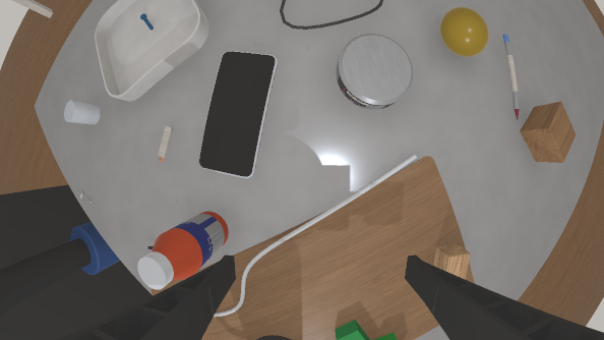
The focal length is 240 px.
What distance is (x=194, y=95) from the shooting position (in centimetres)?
28.2

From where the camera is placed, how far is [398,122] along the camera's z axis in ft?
0.892

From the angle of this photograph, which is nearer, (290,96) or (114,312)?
(290,96)

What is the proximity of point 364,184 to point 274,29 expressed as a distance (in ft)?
0.732

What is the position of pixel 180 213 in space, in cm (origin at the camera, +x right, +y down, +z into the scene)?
(-16.0, 5.7, 29.2)

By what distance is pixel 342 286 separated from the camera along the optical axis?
0.286m

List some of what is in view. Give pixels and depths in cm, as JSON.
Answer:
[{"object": "bottle", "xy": [183, 249], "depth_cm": 19.1}, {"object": "block", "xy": [453, 260], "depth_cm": 23.9}, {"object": "plug", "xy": [165, 143], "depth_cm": 28.0}, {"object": "phone", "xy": [237, 113], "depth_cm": 27.2}, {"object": "ball", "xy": [464, 32], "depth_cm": 20.6}, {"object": "can", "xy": [373, 71], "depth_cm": 23.6}]

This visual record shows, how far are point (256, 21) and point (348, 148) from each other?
0.200m

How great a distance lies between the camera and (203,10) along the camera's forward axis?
274mm

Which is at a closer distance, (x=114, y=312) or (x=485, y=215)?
(x=485, y=215)

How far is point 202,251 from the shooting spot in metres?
0.214

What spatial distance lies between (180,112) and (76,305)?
1.827 ft

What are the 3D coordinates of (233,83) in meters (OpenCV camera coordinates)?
(-0.082, -0.102, 0.270)

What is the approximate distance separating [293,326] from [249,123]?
0.905ft

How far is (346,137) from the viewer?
0.276 metres

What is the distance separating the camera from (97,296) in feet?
1.357

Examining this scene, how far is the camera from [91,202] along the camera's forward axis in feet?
0.974
